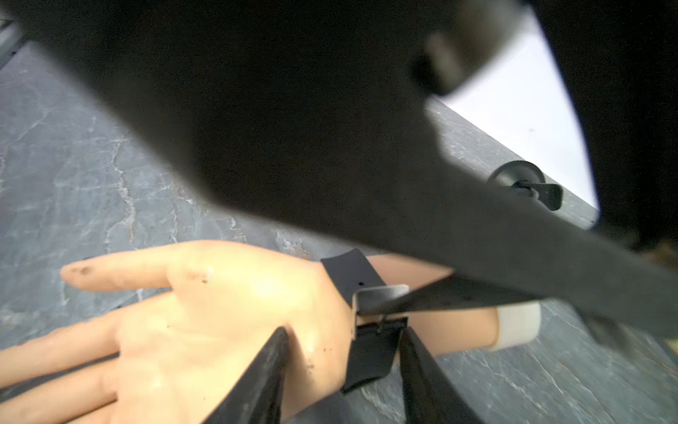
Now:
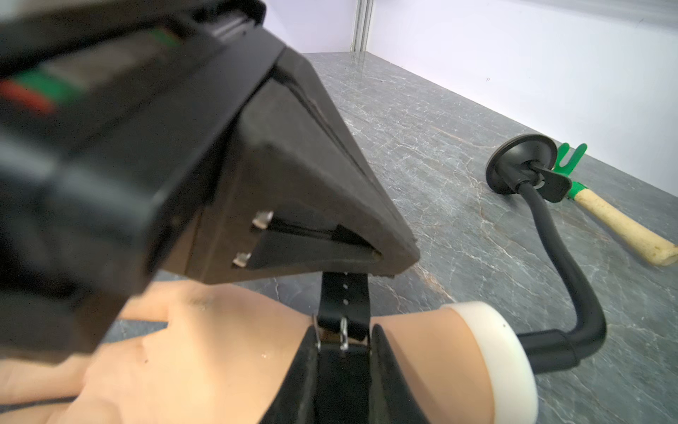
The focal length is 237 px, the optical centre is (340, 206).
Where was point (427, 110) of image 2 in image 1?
[463, 158]
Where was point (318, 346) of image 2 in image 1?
moved
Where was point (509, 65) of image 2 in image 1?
[560, 123]
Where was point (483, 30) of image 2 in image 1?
[536, 78]
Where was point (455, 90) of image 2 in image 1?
[493, 136]
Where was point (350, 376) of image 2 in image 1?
moved
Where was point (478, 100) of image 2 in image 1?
[518, 152]
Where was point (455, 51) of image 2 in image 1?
[499, 94]
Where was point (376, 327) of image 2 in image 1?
moved
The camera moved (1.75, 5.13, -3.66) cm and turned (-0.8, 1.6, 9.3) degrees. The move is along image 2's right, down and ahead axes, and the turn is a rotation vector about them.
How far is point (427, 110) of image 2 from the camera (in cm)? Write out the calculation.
Same point in image 1: (463, 158)
Lens distortion: small, but non-square pixels can throw off triangulation
Depth ~ 42.2 cm
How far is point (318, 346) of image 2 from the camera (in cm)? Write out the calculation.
Same point in image 1: it moved, so can't triangulate
Depth ~ 7.9 cm
